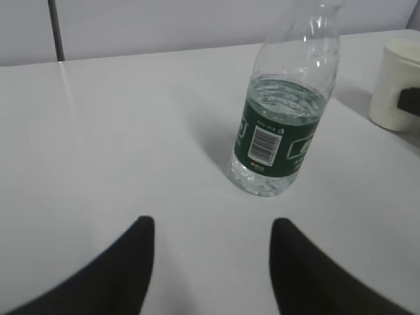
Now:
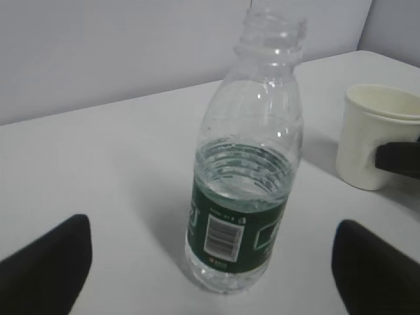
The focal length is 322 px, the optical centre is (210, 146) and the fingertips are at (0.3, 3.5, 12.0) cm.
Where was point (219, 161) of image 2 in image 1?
[268, 85]
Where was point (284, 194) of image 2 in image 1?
[317, 115]
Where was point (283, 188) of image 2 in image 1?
[316, 109]
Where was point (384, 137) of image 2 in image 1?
[409, 82]
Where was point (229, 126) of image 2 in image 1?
[279, 58]
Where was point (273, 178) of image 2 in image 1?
[310, 100]
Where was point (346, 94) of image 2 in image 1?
[385, 45]
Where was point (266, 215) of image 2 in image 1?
[300, 130]
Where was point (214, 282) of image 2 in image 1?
[252, 184]
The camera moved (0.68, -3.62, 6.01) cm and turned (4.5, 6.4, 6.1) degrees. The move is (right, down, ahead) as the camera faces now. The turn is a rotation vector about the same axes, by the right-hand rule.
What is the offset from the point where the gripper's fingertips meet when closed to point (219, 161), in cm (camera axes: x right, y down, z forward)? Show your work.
In image 1: (268, 85)
Lens distortion: small
With the camera's turn undone = (268, 85) rotated by (-4.5, -6.4, -6.1) degrees = (226, 108)
Disparity in y = 108 - 161 = -53 px
Pixels from centre = 108 - 146 = -38 px
Depth = (focal length * move down - pixels from centre * move ahead) / disparity = (322 * (-3.62) - (-38) * 6.01) / (-53) = (-1165.64 - (-228.38)) / (-53) = -937.26 / (-53) = 17.7 cm
Right of the camera = (x - centre x) * depth / focal length = (219 - 210) * 17.7 / 322 = 0.5 cm
Down from the camera = (y - centre y) * depth / focal length = (161 - 146) * 17.7 / 322 = 0.8 cm
Offset = (right, down, depth) - fingertips = (0.5, 0.8, 17.7) - (0.3, 3.5, 12.0) = (0.2, -2.7, 5.7) cm
Between the fingers? no
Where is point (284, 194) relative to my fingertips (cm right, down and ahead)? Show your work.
In image 1: (317, 115)
Lens distortion: small
With the camera's turn undone = (317, 115) rotated by (-4.5, -6.4, -6.1) degrees = (276, 132)
Disparity in y = 132 - 194 = -62 px
Pixels from centre = 132 - 146 = -14 px
Depth = (focal length * move down - pixels from centre * move ahead) / disparity = (322 * (-3.62) - (-14) * 6.01) / (-62) = (-1165.64 - (-84.14)) / (-62) = -1081.5 / (-62) = 17.4 cm
Right of the camera = (x - centre x) * depth / focal length = (284 - 210) * 17.4 / 322 = 4.0 cm
Down from the camera = (y - centre y) * depth / focal length = (194 - 146) * 17.4 / 322 = 2.6 cm
Offset = (right, down, depth) - fingertips = (4.0, 2.6, 17.4) - (0.3, 3.5, 12.0) = (3.7, -0.9, 5.4) cm
Between the fingers? no
